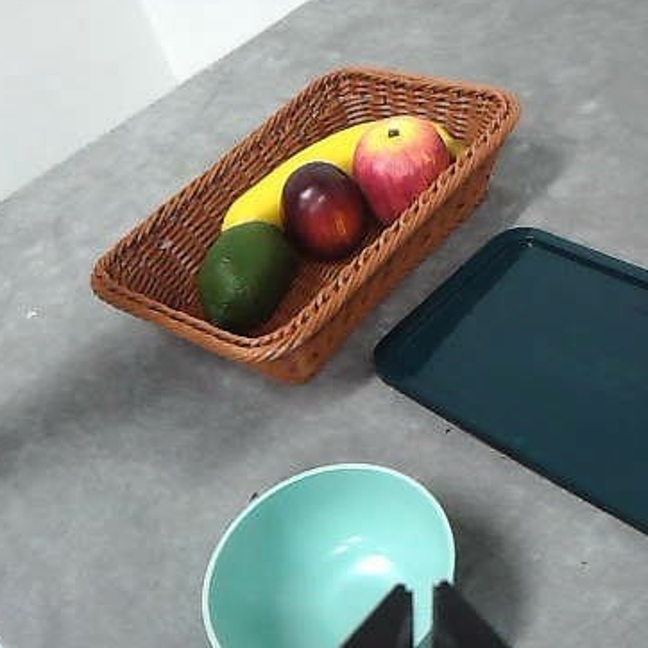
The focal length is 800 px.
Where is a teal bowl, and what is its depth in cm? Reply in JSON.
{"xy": [319, 548], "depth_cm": 42.8}
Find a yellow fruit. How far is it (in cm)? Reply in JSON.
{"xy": [258, 204], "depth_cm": 59.1}
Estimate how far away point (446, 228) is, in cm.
58.7
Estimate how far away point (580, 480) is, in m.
0.437
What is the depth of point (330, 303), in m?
0.484
